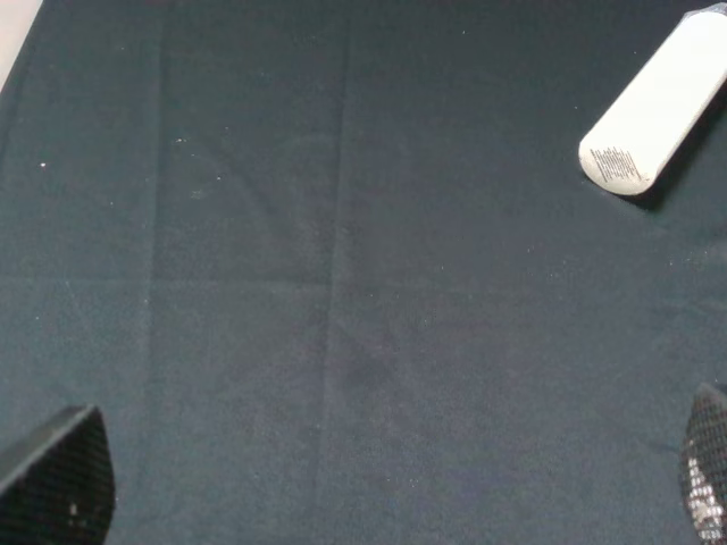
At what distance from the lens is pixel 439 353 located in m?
0.384

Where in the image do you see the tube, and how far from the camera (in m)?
(660, 107), 0.440 m

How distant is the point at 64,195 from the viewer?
1.414ft

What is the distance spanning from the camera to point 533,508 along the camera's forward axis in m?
0.343

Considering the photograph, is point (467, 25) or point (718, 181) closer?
point (718, 181)

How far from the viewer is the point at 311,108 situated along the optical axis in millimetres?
481

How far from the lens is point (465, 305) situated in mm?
402

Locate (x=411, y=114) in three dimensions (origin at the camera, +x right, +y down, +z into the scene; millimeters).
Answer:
(34, -108, 482)

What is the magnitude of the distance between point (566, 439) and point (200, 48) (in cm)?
36.6

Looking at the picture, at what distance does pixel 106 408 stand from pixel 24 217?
0.140 metres

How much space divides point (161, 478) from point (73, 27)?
0.347 meters

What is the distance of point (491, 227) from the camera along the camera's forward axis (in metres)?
0.432

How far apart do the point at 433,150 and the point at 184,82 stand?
181 millimetres

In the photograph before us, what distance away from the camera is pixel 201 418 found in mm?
359

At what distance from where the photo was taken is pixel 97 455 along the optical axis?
10.8 centimetres

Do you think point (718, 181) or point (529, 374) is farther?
point (718, 181)

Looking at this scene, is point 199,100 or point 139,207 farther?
point 199,100

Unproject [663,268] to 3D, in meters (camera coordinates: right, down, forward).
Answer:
(0.182, 0.000, 0.421)
